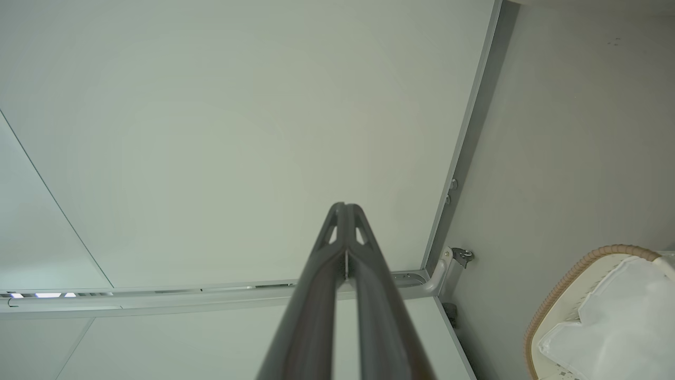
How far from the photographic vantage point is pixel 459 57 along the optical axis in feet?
2.016

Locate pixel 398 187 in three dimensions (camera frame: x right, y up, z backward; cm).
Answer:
(19.5, 0.7, -80.6)

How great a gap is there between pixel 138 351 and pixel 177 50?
805 millimetres

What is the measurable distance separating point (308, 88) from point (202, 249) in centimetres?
63.6

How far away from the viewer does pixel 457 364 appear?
28.12 inches

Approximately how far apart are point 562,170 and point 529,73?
235mm

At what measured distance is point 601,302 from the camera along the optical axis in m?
0.346

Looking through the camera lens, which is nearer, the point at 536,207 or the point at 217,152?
the point at 536,207

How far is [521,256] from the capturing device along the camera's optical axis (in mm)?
607

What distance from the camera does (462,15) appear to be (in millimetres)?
567

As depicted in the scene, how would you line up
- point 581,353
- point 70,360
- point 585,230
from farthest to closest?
point 70,360 > point 585,230 > point 581,353

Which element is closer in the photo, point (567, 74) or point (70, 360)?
point (567, 74)

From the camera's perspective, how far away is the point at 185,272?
921 millimetres

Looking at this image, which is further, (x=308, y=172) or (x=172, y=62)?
(x=308, y=172)

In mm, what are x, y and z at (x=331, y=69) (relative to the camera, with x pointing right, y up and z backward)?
(-11, 282, -610)

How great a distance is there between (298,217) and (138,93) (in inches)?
20.58

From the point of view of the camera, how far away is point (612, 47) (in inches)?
15.45

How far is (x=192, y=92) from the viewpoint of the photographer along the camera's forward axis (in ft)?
1.977

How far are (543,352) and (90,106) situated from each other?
3.431 feet

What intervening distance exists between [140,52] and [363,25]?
492 millimetres

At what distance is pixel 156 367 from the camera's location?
2.227 feet

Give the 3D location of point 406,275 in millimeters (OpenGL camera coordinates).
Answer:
(276, -338, -1010)

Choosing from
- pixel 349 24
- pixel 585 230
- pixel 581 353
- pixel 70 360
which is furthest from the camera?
pixel 70 360
